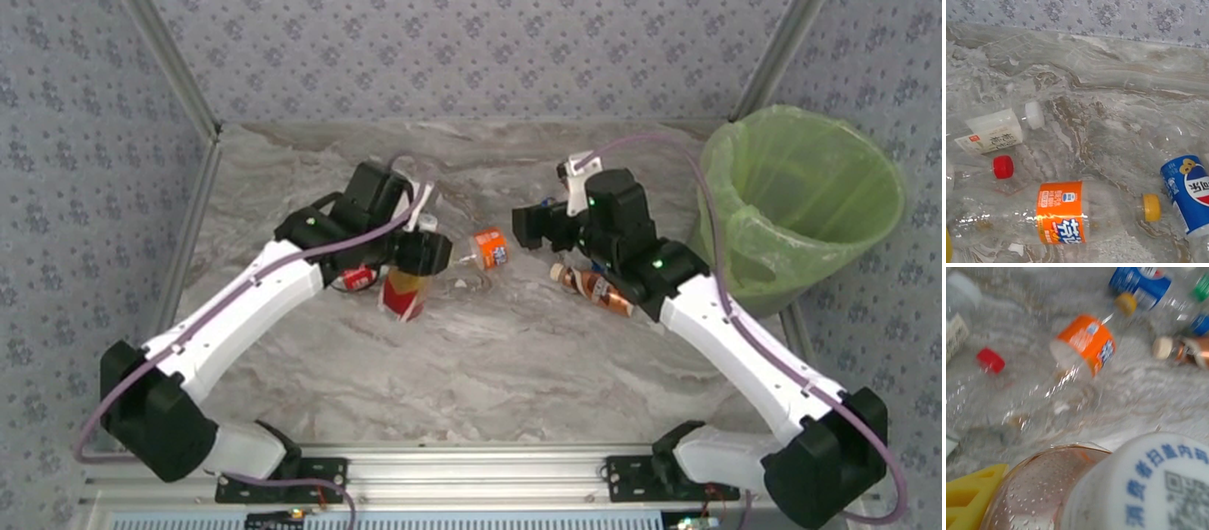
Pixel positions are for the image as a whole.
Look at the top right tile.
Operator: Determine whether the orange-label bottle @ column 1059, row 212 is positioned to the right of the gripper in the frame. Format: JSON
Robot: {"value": false}
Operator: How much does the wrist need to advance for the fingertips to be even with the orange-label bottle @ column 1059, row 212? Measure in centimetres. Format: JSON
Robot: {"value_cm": 15.5}
